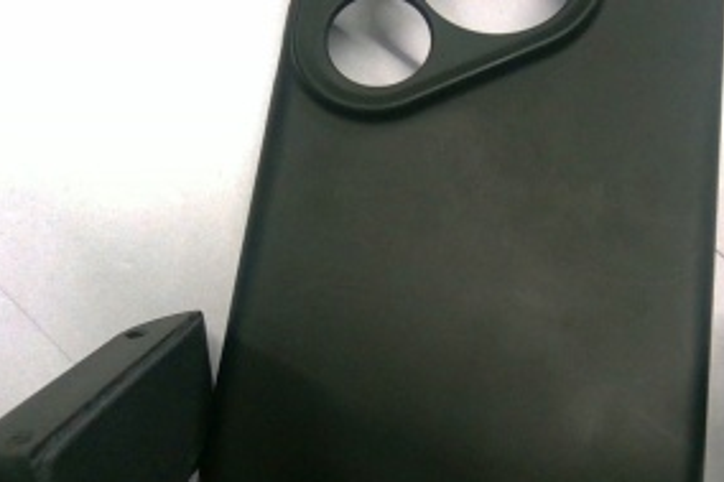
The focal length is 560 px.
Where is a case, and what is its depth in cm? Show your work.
Location: (470, 317)
Edges: (234, 295), (710, 318)
Size in pixels = √((710 - 234)² + (318 - 295)²) = 477 px
Real size ≈ 7.1 cm
Distance from the camera = focal length · real size / size in pixels = 560 · 7.1 / 477 = 8.3 cm
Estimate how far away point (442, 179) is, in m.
0.08
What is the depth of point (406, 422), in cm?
7.9
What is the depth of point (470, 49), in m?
0.10
